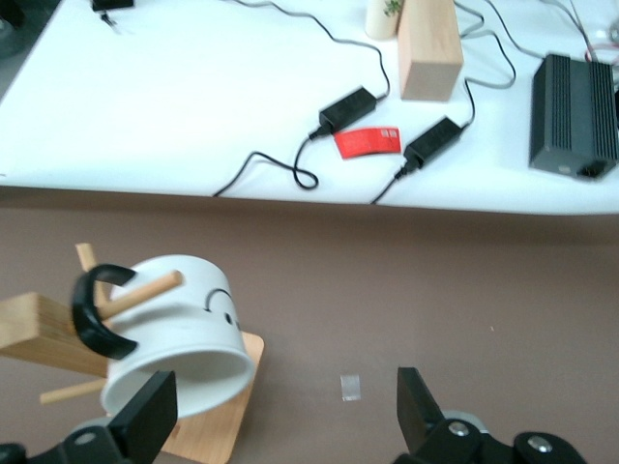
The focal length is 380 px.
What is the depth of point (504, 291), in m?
0.55
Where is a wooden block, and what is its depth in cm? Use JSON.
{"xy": [35, 335], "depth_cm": 18.8}
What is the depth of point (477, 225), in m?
0.60
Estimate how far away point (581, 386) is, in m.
0.49
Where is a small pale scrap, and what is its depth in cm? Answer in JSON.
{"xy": [351, 384], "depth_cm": 49.2}
